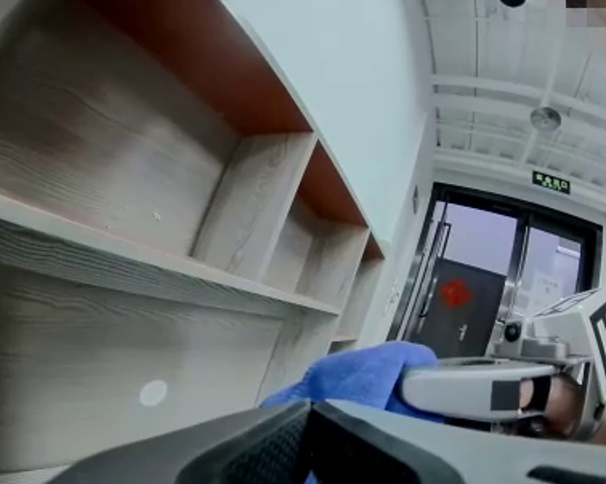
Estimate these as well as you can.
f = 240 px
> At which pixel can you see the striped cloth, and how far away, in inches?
I can't see the striped cloth here.
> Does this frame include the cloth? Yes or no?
yes
